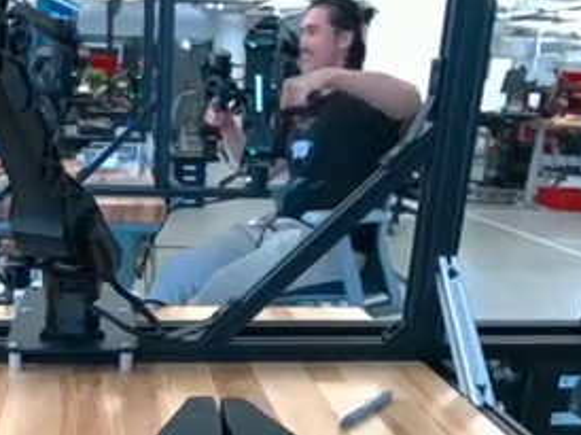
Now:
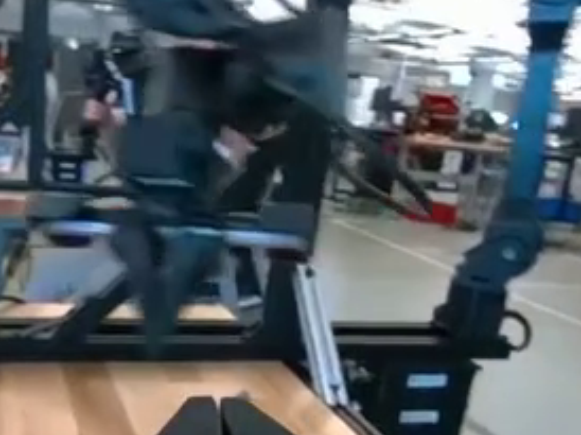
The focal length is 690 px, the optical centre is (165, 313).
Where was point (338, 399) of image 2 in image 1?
[485, 400]
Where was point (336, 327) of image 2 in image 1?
[479, 327]
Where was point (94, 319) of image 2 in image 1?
[237, 321]
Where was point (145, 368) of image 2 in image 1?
[288, 368]
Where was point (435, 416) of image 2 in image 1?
out of view
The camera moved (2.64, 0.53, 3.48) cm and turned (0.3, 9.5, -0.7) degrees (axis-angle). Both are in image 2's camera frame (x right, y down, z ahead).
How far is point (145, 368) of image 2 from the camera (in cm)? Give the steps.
Same point in image 1: (288, 368)
Lens distortion: small
Corrected for the turn = (288, 368) rotated by (-0.3, -9.5, 0.7) degrees = (172, 372)
Shift in x = 172 − 145 = 27 px
Pixels from centre = 172 − 165 = 7 px
Depth = (focal length × move right − pixels from centre × move ahead) ÷ shift = (690 × 2.64 − 7 × 3.48) ÷ 27 = (1821.6 − 24.36) ÷ 27 = 1797.24 ÷ 27 = 66.6 cm
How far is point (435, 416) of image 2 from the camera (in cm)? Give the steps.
Same point in image 1: out of view, so can't triangulate
Depth ≈ 76.2 cm
